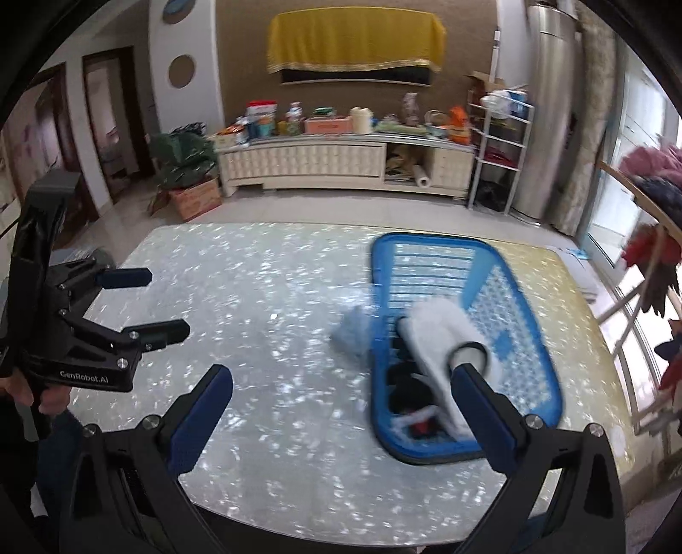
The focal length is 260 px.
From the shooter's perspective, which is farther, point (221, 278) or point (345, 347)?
point (221, 278)

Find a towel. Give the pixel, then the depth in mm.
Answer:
[431, 341], 244 mm

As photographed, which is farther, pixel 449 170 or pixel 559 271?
pixel 449 170

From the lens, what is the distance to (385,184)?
5.275ft

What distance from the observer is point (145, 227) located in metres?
1.568

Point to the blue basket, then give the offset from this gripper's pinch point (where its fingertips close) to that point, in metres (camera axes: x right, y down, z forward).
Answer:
[537,354], offset (0.197, 0.029, 0.077)

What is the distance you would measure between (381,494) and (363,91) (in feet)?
6.521

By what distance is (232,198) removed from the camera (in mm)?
1697

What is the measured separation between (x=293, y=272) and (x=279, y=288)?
0.047 meters

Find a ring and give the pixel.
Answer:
(469,356)

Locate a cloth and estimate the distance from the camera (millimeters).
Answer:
(354, 335), 371 millimeters

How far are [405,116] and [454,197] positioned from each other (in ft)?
2.134

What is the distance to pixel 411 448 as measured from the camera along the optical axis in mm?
149

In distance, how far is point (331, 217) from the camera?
146.3cm

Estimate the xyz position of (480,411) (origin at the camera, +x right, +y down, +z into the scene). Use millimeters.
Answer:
(50, 44, 78)

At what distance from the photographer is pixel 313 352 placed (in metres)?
0.363

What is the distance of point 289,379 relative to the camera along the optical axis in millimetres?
333

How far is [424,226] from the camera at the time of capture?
1.397 meters

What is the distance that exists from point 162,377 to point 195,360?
6.6 centimetres

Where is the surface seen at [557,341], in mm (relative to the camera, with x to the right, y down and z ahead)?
(386, 93, 347)

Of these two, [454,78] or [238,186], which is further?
[238,186]
